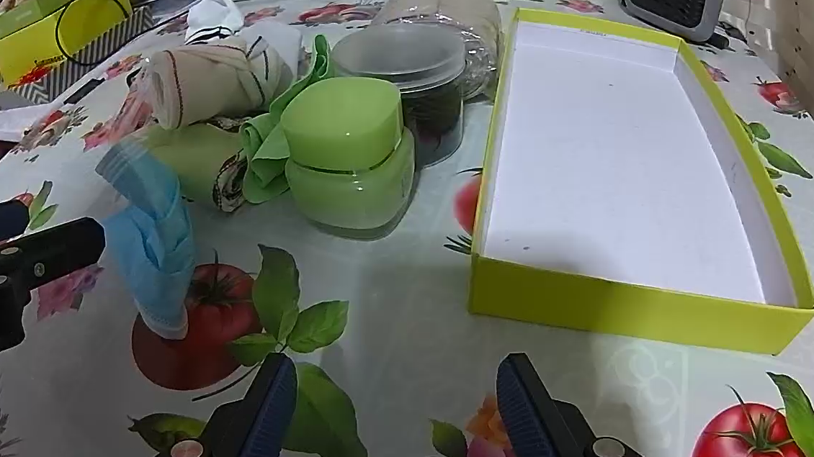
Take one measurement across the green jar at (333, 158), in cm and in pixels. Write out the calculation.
Physical size ~ 5.5 cm
Edges: (286, 163), (413, 151)
Size in pixels = sqrt((413 - 286)**2 + (163 - 151)**2) = 128 px
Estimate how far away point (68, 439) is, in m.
0.143
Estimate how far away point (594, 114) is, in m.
0.258
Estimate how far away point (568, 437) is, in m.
0.078
